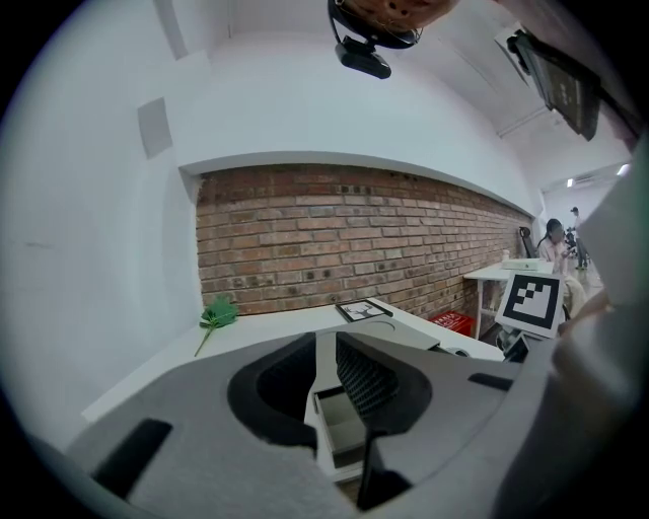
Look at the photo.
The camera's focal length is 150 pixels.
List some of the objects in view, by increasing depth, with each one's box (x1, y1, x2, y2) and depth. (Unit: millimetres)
- green leaf: [204, 296, 238, 325], 492 mm
- red plastic crate: [429, 311, 475, 337], 701 mm

